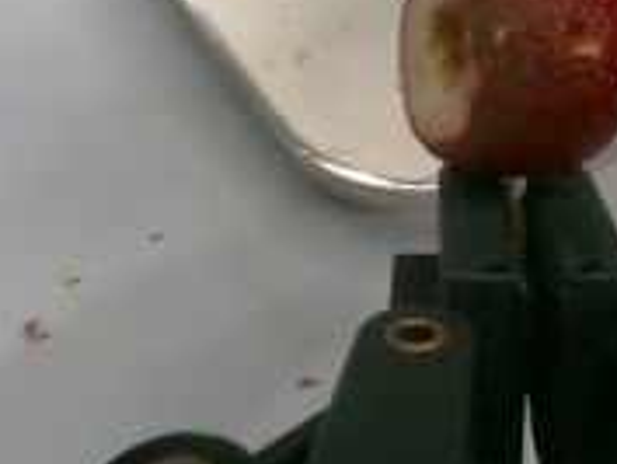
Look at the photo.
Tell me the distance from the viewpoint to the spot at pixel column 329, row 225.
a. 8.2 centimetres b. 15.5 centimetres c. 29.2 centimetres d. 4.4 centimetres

b. 15.5 centimetres

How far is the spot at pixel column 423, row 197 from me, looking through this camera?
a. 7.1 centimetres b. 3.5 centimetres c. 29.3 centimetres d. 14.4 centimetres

d. 14.4 centimetres

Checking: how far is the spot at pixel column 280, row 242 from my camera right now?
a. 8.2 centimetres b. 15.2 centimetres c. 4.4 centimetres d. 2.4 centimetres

b. 15.2 centimetres

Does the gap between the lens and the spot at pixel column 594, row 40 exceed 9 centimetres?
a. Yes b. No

b. No

